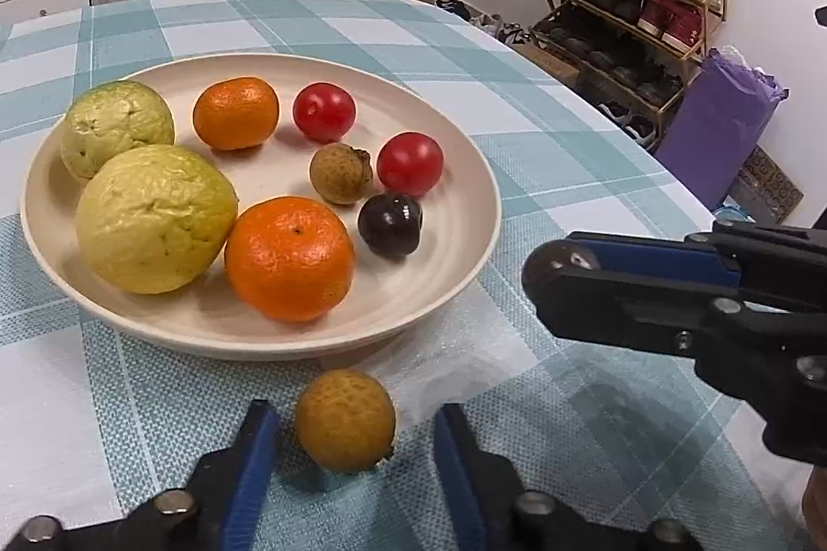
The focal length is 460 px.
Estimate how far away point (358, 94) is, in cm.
27.0
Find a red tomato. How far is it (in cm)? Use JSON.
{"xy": [323, 108], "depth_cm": 23.5}
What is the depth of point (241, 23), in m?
0.37
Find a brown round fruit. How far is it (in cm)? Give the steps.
Location: (344, 411)
Opposite edges: (345, 369), (345, 473)
Apparent span = 473 - 369 = 104 px
Physical span ~ 3.1 cm
Distance from the camera = focal length * physical span / apparent span = 460 * 3.1 / 104 = 13.7 cm
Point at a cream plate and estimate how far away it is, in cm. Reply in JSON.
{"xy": [202, 319], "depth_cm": 15.9}
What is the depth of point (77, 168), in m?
0.17
